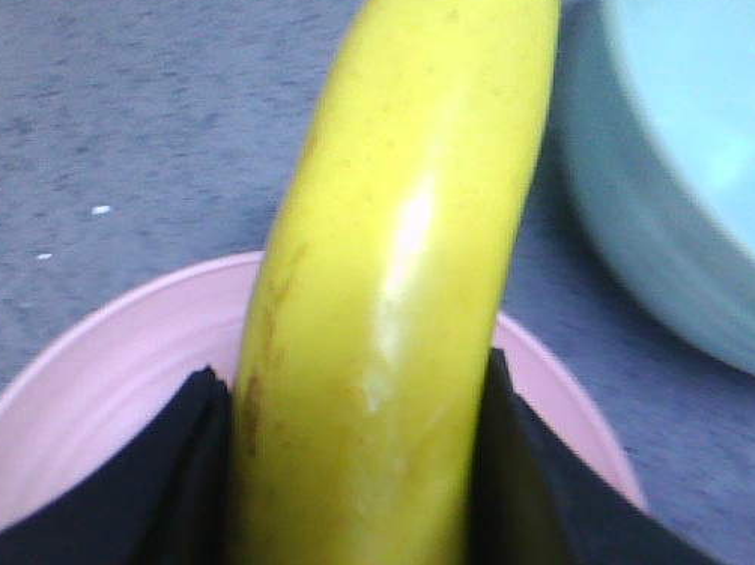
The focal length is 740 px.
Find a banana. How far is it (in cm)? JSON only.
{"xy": [370, 317], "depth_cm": 9.8}
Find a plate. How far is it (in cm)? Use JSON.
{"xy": [86, 395], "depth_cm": 21.6}
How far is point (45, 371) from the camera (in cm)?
20.4
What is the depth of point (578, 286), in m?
0.279
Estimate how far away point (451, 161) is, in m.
0.105
